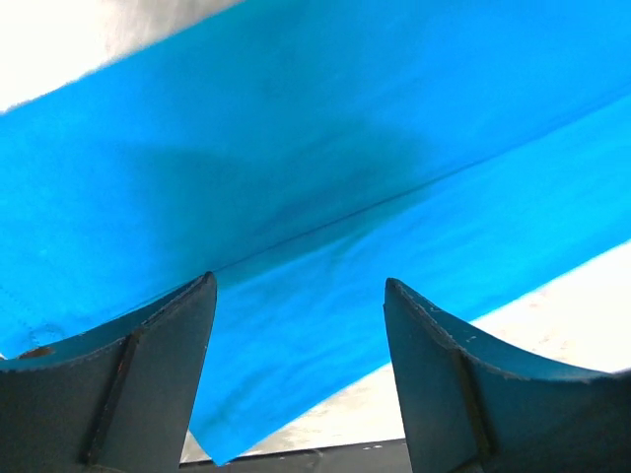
Q: What's the spacing between the jaw tips and the blue cloth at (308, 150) in centimetres? Tell me briefly.
A: 5.3 centimeters from the fingertips.
